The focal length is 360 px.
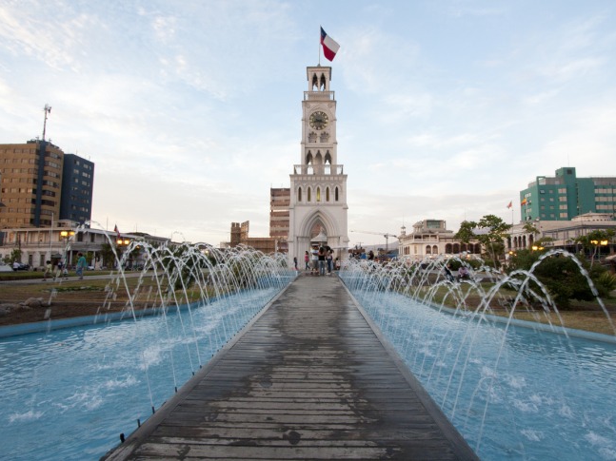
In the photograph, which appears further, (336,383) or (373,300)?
(373,300)

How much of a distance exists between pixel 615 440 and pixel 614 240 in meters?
68.7

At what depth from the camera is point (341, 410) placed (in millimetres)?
4938

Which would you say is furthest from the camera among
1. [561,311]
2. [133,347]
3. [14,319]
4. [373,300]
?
[373,300]

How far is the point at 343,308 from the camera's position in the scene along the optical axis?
13666 millimetres

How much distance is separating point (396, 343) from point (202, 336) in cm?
670

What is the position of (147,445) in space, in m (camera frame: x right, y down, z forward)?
(-1.78, 2.38, 4.04)

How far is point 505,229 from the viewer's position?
145 feet

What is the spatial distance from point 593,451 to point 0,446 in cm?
906

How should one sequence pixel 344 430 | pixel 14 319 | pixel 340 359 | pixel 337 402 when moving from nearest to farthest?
pixel 344 430, pixel 337 402, pixel 340 359, pixel 14 319

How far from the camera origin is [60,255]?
7029 cm

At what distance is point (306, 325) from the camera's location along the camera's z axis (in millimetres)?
10565

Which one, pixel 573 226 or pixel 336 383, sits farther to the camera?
pixel 573 226

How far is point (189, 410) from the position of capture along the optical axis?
4.89 m

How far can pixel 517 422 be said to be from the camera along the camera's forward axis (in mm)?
6380

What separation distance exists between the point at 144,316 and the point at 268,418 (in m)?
14.2

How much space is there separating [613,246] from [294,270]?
2508 inches

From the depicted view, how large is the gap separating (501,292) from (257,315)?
18.5 m

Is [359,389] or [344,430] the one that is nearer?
[344,430]

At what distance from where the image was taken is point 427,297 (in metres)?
23.2

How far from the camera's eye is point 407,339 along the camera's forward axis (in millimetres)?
12425

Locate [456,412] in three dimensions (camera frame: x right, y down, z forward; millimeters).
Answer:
(2795, 3435, 6760)

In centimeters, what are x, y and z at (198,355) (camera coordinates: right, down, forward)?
(-309, 355, 1029)
